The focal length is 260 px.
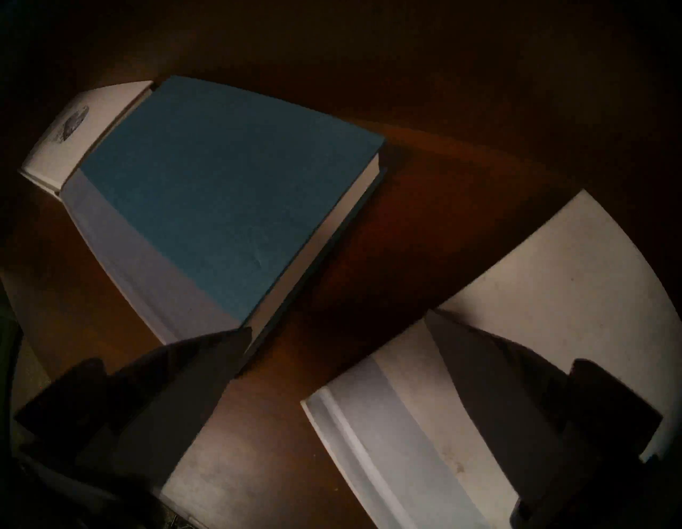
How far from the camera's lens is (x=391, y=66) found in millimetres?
152

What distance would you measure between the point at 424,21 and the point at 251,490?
0.262 metres

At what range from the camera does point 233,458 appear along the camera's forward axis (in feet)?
0.386

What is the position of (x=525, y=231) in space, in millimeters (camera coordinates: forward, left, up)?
(143, -113, 19)

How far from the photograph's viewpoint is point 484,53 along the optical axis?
0.120 meters

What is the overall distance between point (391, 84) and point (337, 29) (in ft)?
0.161

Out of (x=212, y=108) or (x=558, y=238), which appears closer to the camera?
(x=558, y=238)

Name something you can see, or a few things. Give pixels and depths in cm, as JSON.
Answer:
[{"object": "plain white book", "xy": [535, 266], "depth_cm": 11.5}]

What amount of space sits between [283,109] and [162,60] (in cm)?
17.2

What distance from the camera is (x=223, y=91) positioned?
0.615ft

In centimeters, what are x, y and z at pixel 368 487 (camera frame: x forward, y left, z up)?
(9.2, -1.3, -9.1)

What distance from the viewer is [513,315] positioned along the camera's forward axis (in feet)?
0.355

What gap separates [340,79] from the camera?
0.174 m

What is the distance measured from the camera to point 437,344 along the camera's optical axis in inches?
4.14

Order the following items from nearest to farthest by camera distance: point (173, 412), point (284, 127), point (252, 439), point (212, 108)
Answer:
point (173, 412), point (252, 439), point (284, 127), point (212, 108)

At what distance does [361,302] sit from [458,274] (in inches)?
2.19

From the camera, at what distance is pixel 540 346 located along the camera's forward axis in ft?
0.332

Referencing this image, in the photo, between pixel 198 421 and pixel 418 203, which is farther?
pixel 418 203
